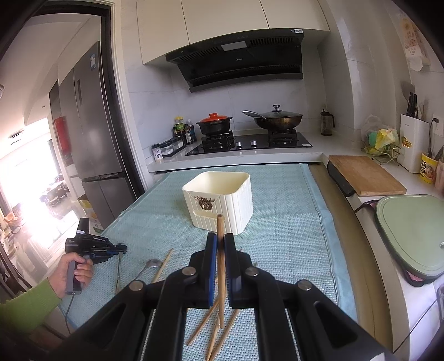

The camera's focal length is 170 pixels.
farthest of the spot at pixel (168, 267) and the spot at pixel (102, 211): The spot at pixel (102, 211)
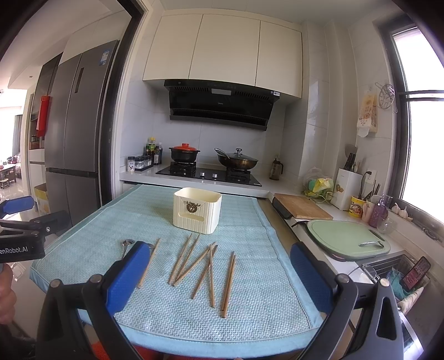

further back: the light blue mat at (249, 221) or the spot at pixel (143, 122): The spot at pixel (143, 122)
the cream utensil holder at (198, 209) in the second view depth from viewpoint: 23.1 inches
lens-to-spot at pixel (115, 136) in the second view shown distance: 36.5 inches
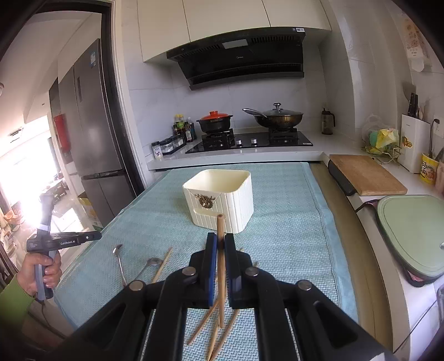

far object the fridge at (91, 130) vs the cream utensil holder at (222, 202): The fridge
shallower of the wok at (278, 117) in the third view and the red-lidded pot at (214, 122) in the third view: The wok
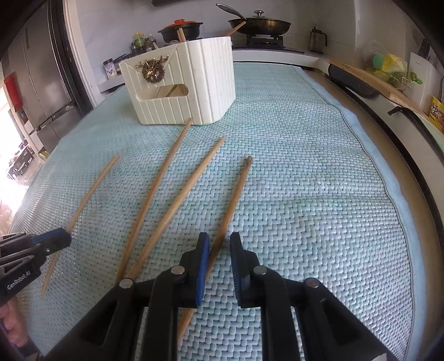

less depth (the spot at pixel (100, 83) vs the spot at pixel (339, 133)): The spot at pixel (339, 133)
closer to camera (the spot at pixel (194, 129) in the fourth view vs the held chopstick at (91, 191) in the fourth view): The held chopstick at (91, 191) in the fourth view
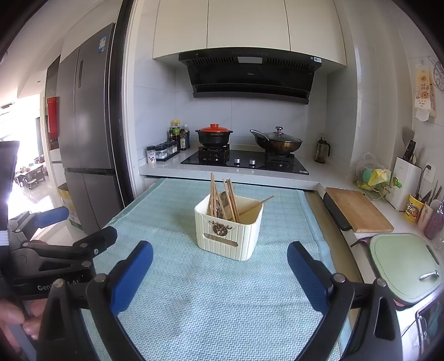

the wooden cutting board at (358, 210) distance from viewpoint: 19.3 inches
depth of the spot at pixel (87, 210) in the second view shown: 42.4 inches
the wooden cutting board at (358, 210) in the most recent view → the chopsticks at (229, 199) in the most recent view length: 19.9 inches
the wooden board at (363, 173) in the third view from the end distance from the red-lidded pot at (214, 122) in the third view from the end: 35.3 inches
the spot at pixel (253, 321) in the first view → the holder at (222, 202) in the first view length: 10.5 inches
